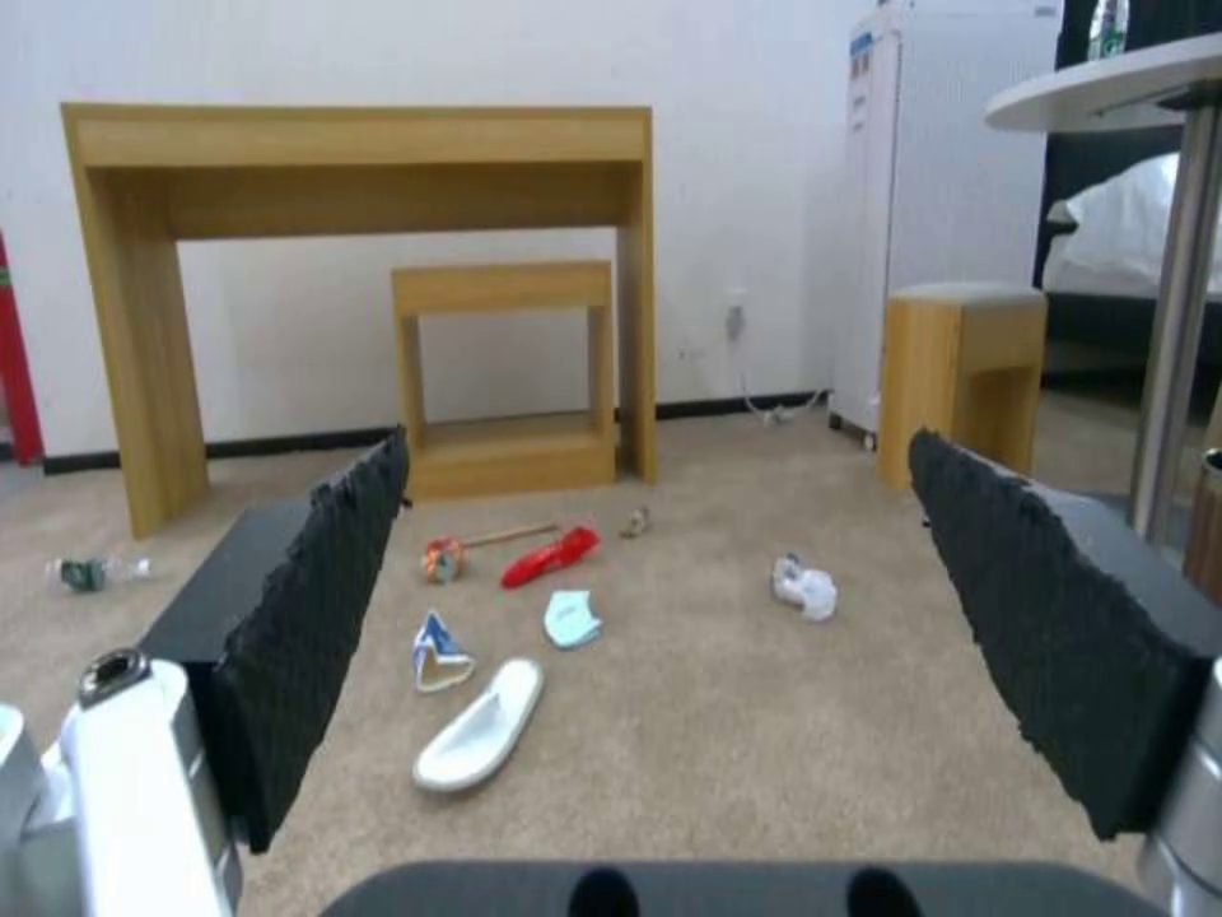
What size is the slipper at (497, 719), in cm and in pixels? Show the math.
True size: about 23.0 cm
Edges: (431, 790), (541, 672)
Size in pixels = sqrt((541 - 431)^2 + (790 - 672)^2) = 161 px
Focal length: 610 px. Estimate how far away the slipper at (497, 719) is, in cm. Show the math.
Depth = focal length * true size / size in pixels = 610 * 23.0 / 161 = 87.1 cm
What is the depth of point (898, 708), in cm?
90.5
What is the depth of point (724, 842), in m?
0.713
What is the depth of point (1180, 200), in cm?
122.0
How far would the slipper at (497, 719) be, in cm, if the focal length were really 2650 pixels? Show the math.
Depth = focal length * true size / size in pixels = 2650 * 23.0 / 161 = 378.6 cm
